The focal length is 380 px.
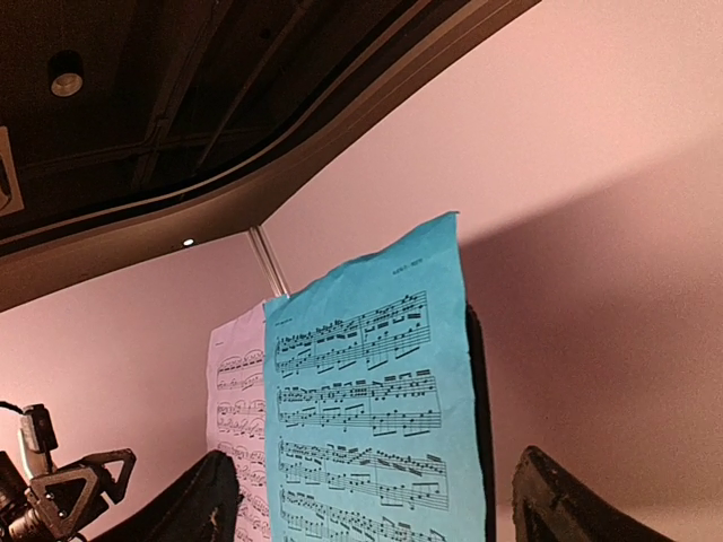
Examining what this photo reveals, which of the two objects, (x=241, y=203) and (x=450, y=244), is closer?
(x=450, y=244)

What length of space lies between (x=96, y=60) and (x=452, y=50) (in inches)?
92.82

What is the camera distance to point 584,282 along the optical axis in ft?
1.366

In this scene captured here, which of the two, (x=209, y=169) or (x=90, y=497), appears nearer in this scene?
(x=90, y=497)

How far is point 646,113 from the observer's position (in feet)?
1.110

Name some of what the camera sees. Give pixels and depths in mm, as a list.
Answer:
- cyan sheet [373, 384]: 202 mm

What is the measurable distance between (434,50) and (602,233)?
2394mm

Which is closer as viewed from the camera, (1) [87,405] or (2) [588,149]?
(2) [588,149]

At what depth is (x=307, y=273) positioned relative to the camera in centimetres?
84.5

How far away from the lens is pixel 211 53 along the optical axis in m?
2.256

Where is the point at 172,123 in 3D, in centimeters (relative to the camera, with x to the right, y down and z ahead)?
(-146.3, -108.8, 248.6)

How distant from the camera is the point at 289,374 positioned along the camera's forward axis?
0.275m

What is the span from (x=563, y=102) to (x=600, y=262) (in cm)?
20.3

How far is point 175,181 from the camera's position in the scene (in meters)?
2.992

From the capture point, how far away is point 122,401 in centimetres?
62.0

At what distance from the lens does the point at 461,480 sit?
0.143m

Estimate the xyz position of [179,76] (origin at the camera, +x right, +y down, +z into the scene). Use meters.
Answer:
(-1.183, -1.209, 2.004)

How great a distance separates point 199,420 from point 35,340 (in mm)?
381
